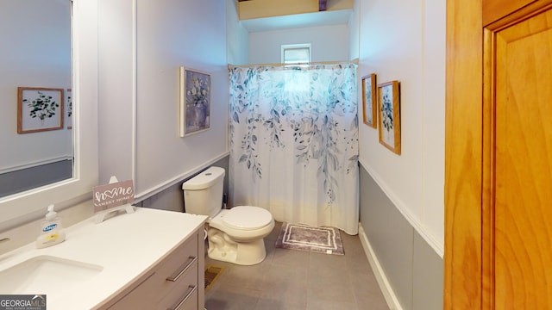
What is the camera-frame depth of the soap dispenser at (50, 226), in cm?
103.4
